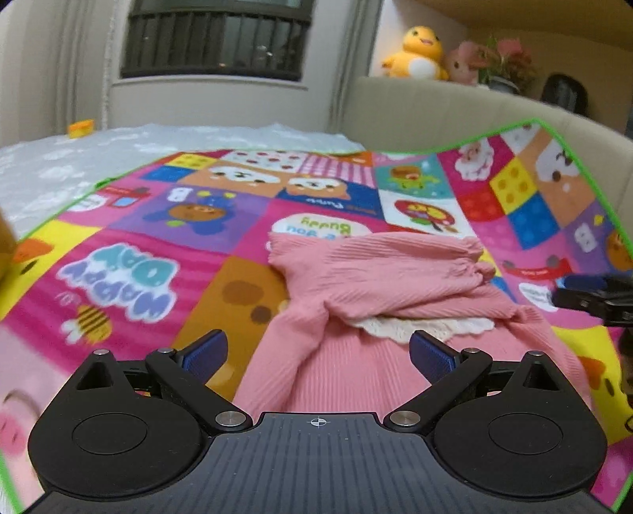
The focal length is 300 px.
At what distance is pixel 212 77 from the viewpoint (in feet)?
5.565

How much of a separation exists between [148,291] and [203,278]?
0.190 ft

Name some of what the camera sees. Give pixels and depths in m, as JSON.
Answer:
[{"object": "pink garment", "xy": [379, 292], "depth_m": 0.248}, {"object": "play mat", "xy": [166, 221], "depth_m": 0.354}, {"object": "beige headboard", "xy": [427, 106], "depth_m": 0.785}]

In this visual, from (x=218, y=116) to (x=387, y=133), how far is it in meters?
1.413

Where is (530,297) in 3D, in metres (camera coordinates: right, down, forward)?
(0.320, 0.054, 0.361)

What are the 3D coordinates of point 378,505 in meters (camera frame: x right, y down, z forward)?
(0.010, 0.041, 0.036)

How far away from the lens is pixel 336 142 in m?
1.099

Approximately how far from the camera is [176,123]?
5.808ft

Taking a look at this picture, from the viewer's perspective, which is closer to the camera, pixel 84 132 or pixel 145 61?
pixel 84 132

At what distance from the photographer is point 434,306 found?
257mm

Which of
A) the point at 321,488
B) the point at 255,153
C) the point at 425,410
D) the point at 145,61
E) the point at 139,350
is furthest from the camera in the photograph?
the point at 145,61

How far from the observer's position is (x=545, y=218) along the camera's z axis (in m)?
0.444

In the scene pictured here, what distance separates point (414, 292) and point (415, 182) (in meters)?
0.532

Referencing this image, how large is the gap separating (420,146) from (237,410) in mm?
909

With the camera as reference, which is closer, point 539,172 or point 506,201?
point 539,172

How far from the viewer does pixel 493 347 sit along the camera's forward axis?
0.754 ft

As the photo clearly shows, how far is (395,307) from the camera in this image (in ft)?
0.808

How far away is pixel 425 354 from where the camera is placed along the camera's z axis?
4.70 inches
